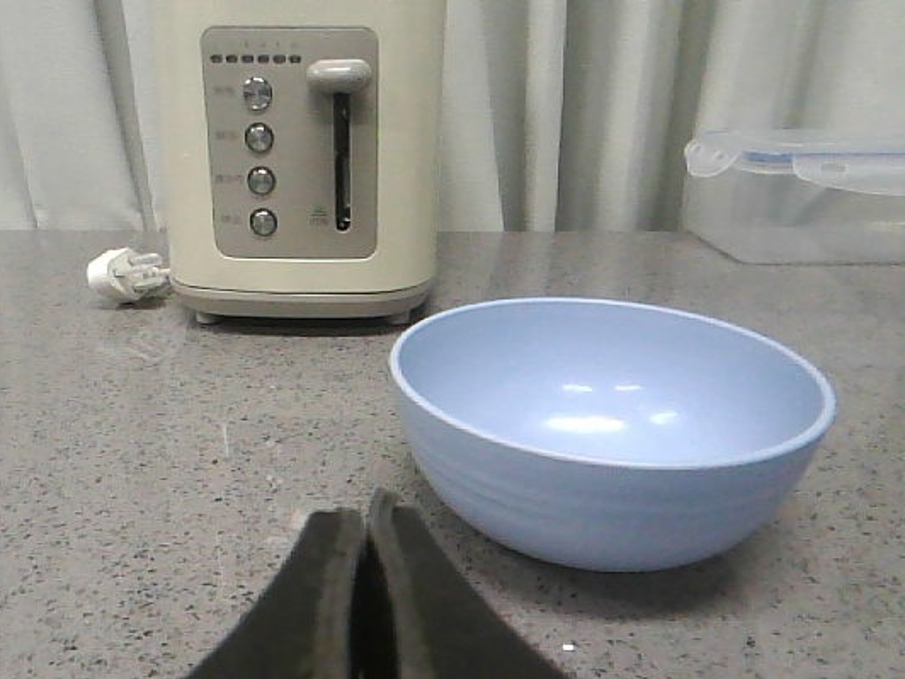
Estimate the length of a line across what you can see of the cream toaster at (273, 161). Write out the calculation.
Real span ≈ 13.7 cm
Edge pixels: (164, 161), (434, 161)
Apparent span = 434 − 164 = 270 px
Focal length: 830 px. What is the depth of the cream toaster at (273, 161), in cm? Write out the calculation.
Distance from the camera = focal length × real span ÷ apparent span = 830 × 13.7 ÷ 270 = 42.1 cm
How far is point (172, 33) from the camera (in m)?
0.393
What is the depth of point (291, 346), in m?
0.438
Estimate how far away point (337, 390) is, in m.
0.386
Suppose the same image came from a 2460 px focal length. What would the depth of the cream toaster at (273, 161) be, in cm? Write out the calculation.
Distance from the camera = focal length × real span ÷ apparent span = 2460 × 13.7 ÷ 270 = 124.8 cm
